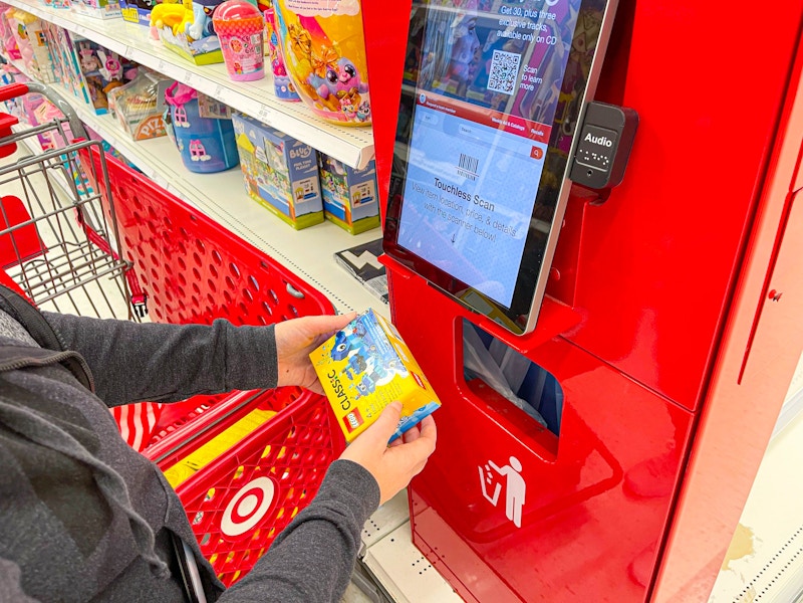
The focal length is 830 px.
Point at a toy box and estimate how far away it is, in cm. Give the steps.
Location: (371, 376)
Edges: (332, 336), (417, 423)
Apparent size = sqrt((417 - 332)^2 + (423 - 336)^2) = 122 px
Real size ≈ 14.7 cm
Depth = focal length * real size / apparent size = 830 * 14.7 / 122 = 100.0 cm
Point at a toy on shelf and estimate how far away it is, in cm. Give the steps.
Location: (279, 172)
Edges: (237, 113), (316, 223)
Apparent size = sqrt((316 - 237)^2 + (223 - 113)^2) = 135 px
Real size ≈ 28.2 cm
Depth = focal length * real size / apparent size = 830 * 28.2 / 135 = 173.4 cm
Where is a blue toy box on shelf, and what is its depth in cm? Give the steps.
Location: (200, 133)
Edges: (169, 87), (224, 169)
Apparent size = sqrt((224 - 169)^2 + (169 - 87)^2) = 99 px
Real size ≈ 23.7 cm
Depth = focal length * real size / apparent size = 830 * 23.7 / 99 = 198.7 cm
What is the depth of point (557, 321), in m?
0.87
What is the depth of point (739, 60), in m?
0.70
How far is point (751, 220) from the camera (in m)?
0.73
